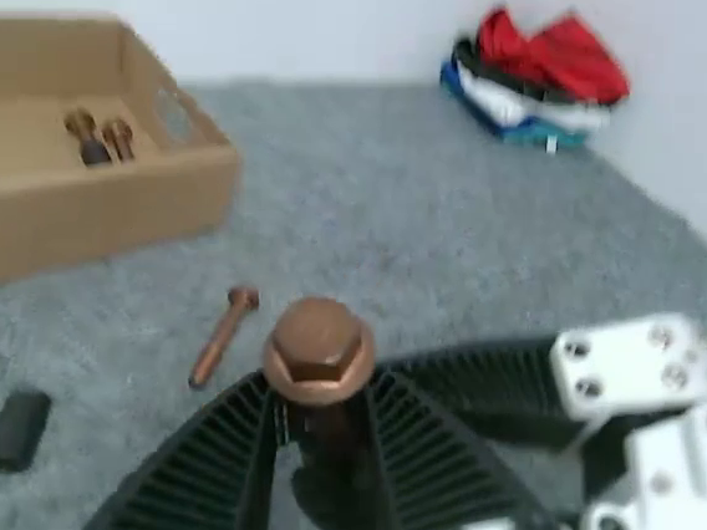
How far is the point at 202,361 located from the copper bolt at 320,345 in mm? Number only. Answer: 218
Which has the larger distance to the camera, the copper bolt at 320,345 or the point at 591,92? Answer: point at 591,92
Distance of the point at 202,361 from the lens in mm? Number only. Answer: 309
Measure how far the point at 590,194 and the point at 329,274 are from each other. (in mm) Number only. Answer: 370
